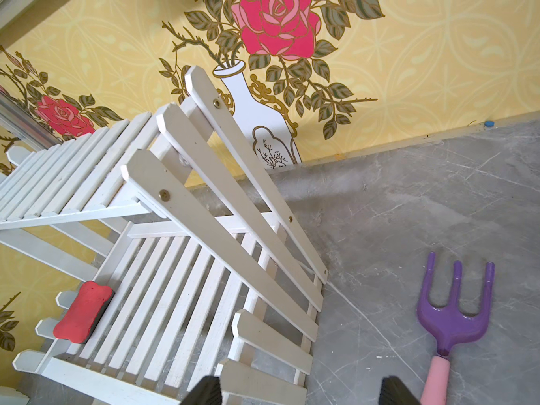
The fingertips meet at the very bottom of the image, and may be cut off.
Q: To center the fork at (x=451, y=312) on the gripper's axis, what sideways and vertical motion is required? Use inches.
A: The gripper should go 7.0 inches to the right and 4.8 inches down.
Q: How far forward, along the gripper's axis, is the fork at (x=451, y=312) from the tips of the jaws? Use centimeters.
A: That'd be 18.0 centimeters.
